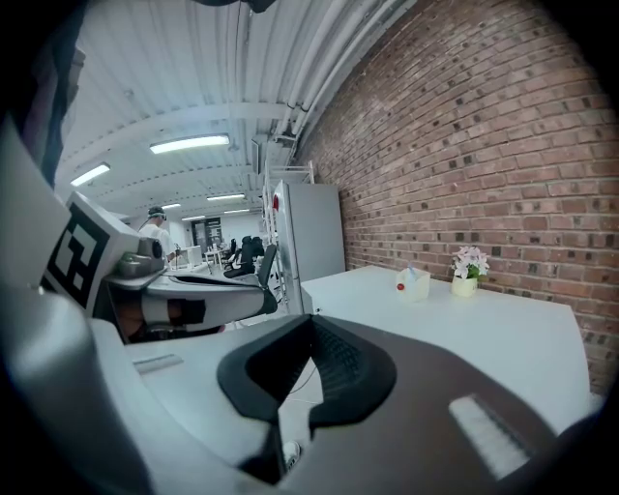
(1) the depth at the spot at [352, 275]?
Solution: 94 centimeters
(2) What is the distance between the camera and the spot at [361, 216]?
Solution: 117 centimeters
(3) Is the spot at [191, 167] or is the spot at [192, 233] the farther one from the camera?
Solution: the spot at [192, 233]
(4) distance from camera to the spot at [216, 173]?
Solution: 295 centimeters
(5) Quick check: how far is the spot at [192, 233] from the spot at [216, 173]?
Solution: 213 centimeters
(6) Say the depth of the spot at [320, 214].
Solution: 126 centimeters
